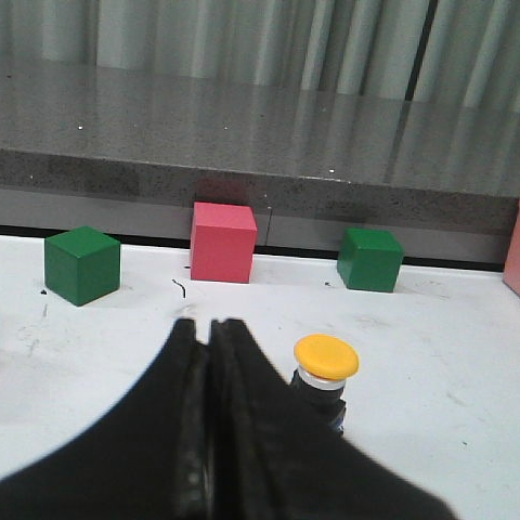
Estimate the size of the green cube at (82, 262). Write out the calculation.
True size ≈ 7.2 cm
Edges: (82, 226), (82, 304)
Apparent size = 304 - 226 = 78 px
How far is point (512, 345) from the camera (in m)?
0.483
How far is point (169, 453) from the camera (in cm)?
6.7
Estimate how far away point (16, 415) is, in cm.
34.0
